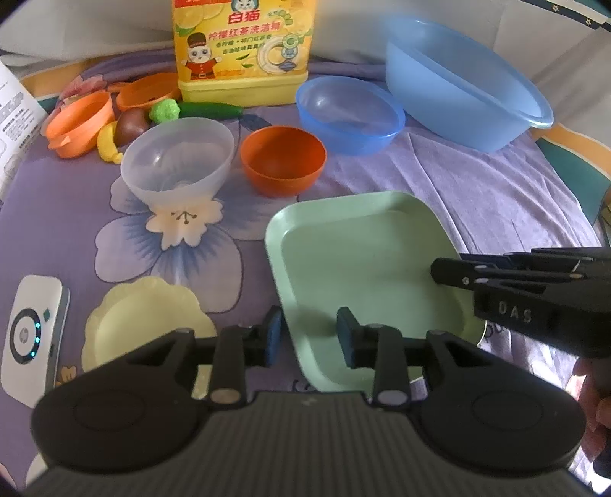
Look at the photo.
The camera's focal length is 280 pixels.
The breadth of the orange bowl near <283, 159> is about 6 cm.
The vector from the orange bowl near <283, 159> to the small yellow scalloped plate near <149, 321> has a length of 16 cm.
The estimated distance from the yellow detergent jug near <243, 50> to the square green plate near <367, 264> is 24 cm.
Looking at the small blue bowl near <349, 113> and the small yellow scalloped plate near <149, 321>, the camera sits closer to the small yellow scalloped plate.
